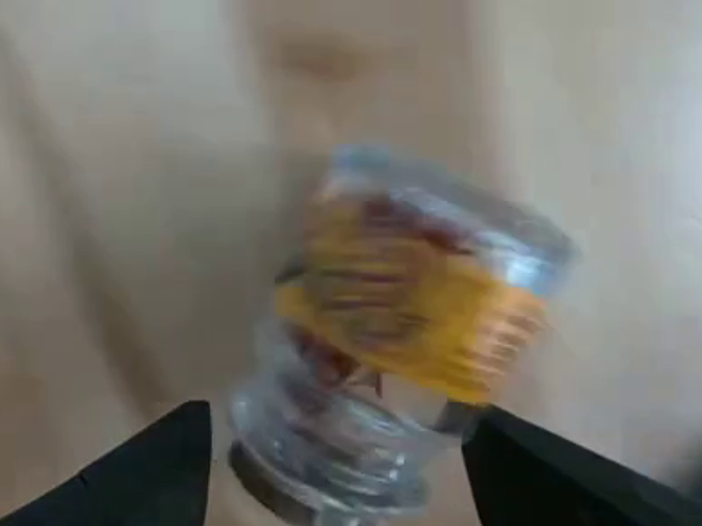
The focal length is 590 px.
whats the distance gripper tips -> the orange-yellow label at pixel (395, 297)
It measures 3 centimetres.

